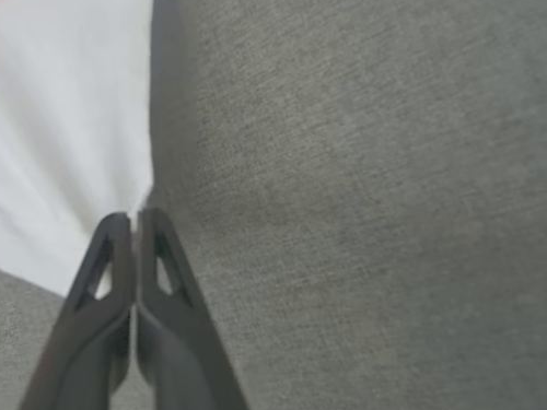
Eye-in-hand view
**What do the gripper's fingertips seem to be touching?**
The fingertips are at the corner of a piece of white, cloth-like material and seem to be pinching it.

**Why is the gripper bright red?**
The gripper isn't red; its fingers are dark grey.

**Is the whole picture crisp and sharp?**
No, the picture is rather soft, with the near parts of the gripper looking blurry.

**Tell me the distance from the camera to the spot located at x=41, y=101.**
14.7 centimeters

